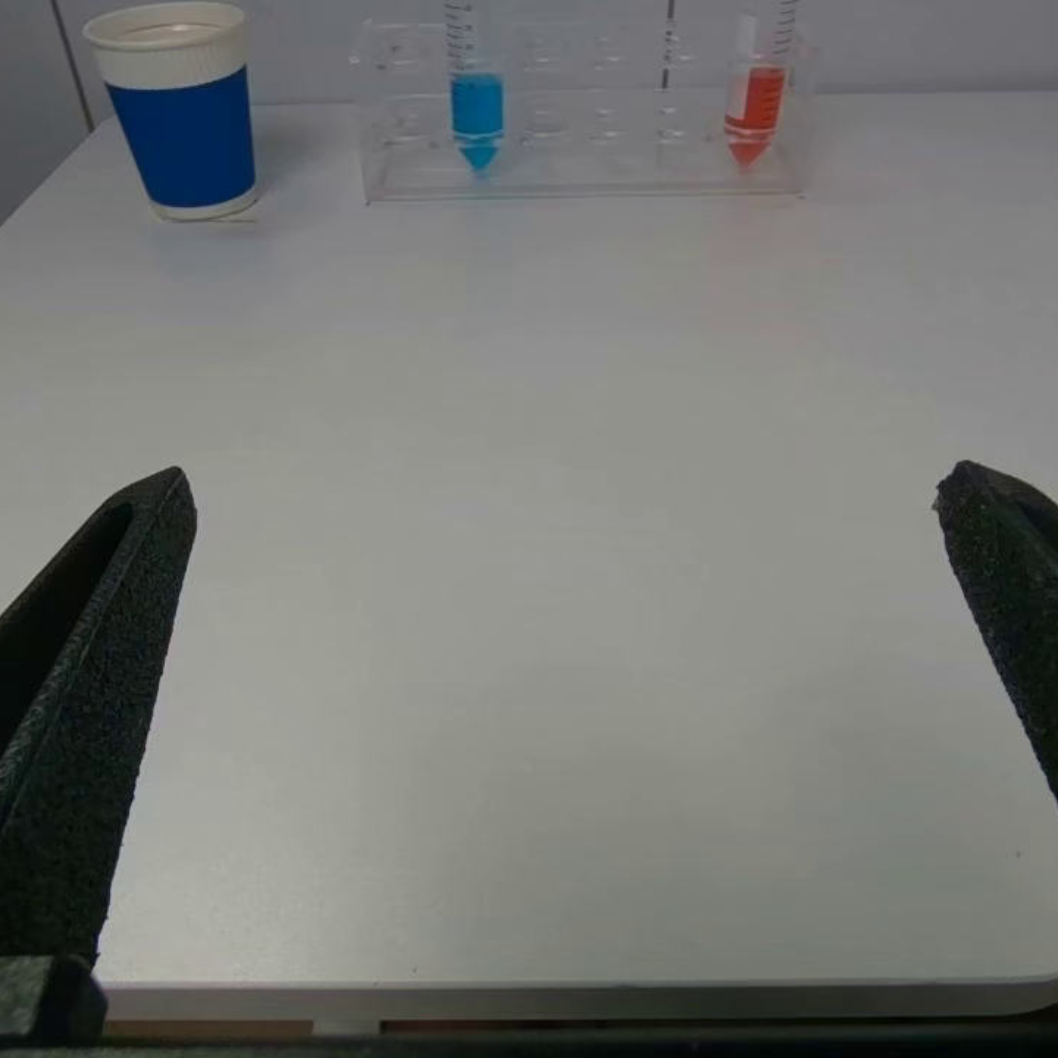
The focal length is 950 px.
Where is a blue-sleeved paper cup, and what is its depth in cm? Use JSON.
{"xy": [169, 46], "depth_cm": 43.9}
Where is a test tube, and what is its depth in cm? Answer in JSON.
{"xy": [476, 90], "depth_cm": 50.3}
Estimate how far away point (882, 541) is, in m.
0.306
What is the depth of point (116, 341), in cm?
41.3
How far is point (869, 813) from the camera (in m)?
0.232
